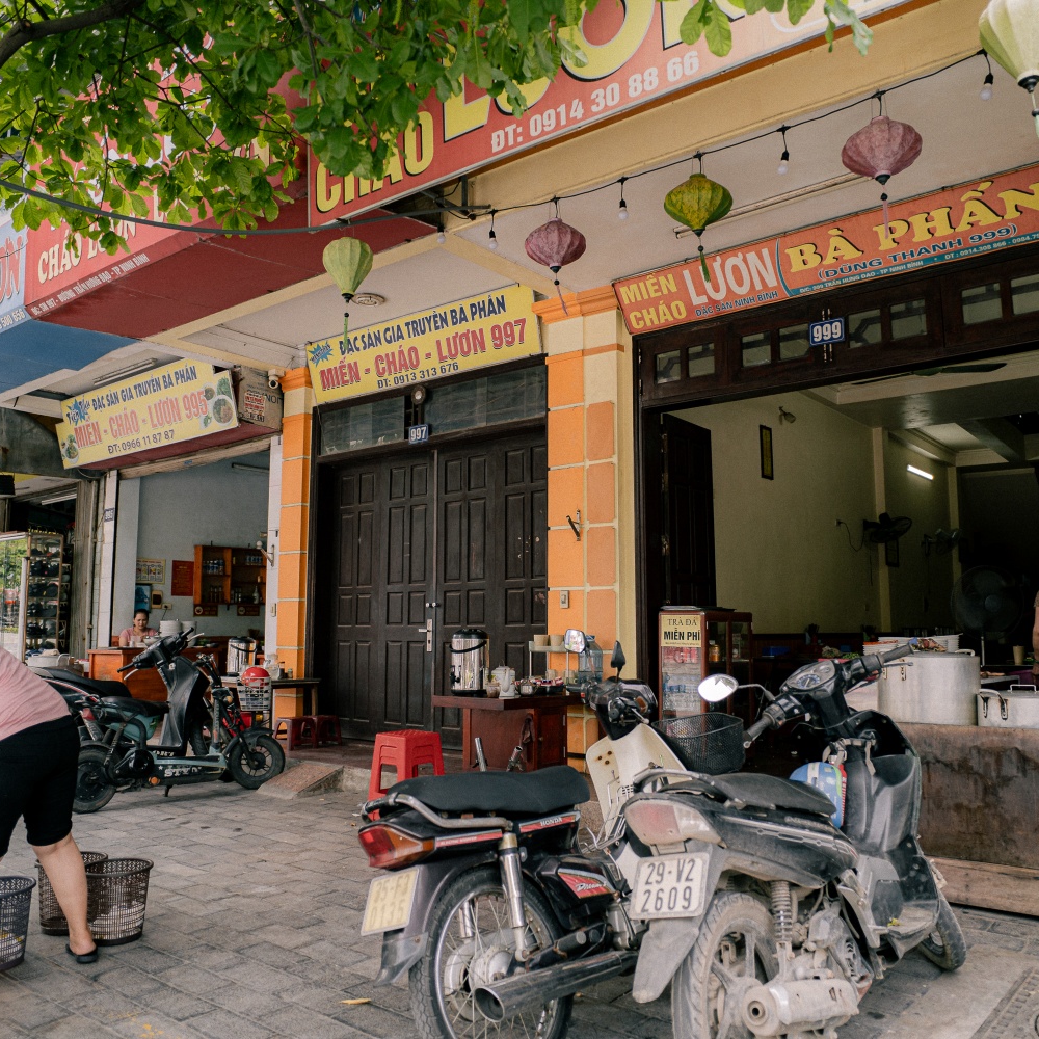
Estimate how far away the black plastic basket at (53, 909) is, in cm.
386.1
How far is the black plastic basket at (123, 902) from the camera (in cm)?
371.5
